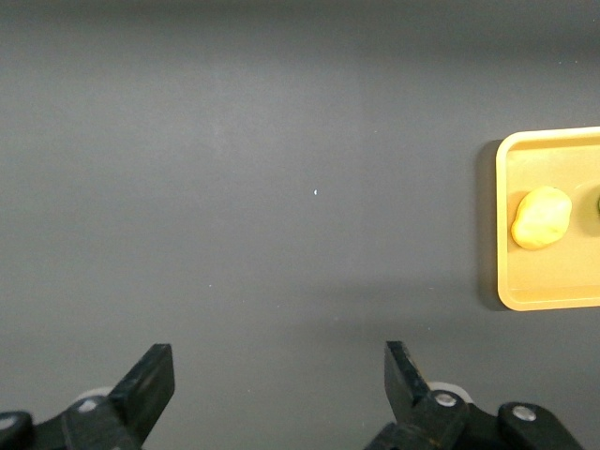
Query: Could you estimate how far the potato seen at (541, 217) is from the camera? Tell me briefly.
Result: Close to 0.503 m.
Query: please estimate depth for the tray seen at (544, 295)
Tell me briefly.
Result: It's 0.546 m away.
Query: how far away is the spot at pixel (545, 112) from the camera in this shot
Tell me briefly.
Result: The spot at pixel (545, 112) sits about 0.536 m away.
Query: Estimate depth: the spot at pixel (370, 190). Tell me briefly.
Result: About 0.549 m.
